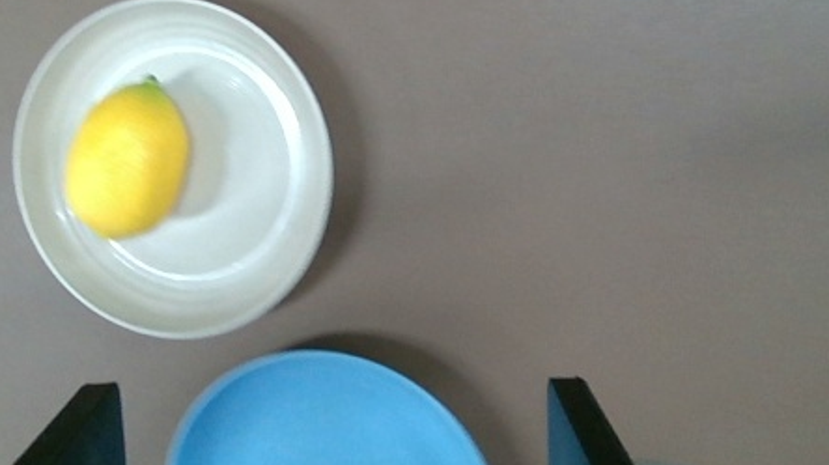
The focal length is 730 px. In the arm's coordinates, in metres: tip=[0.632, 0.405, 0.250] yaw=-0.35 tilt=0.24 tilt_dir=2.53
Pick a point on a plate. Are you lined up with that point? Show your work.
Plate: pixel (241, 236)
Where the gripper would land: (463, 208)
Offset right in the picture ≈ -0.129 m
Offset up in the picture ≈ -0.018 m
Picture right, in the arm's axes = (cos(yaw), sin(yaw)) = (cos(-0.35), sin(-0.35)) = (0.939, -0.343)
Picture up, in the arm's axes = (-sin(yaw), cos(yaw)) = (0.343, 0.939)
Move = offset right * picture right + offset up * picture up = -0.129 * (0.939, -0.343) + (-0.018) * (0.343, 0.939) = (-0.127, 0.027) m
Target = tip + move = (0.632, 0.405) + (-0.127, 0.027) = (0.505, 0.432) m
Length of the move = sqrt((-0.127)^2 + 0.027^2) = 0.130 m
Lined up (within 0.02 m)? 0.130 >= 0.02, so no
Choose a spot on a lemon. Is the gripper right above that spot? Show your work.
Lemon: pixel (129, 152)
Where the gripper would land: (463, 208)
Offset right in the picture ≈ -0.166 m
Offset up in the picture ≈ 0.036 m
Picture right, in the arm's axes = (cos(yaw), sin(yaw)) = (cos(-0.35), sin(-0.35)) = (0.939, -0.343)
Picture up, in the arm's axes = (-sin(yaw), cos(yaw)) = (0.343, 0.939)
Move = offset right * picture right + offset up * picture up = -0.166 * (0.939, -0.343) + 0.036 * (0.343, 0.939) = (-0.144, 0.091) m
Target = tip + move = (0.632, 0.405) + (-0.144, 0.091) = (0.488, 0.496) m
Length of the move = sqrt((-0.144)^2 + 0.091^2) = 0.170 m
Lined up (within 0.02 m)? 0.170 >= 0.02, so no
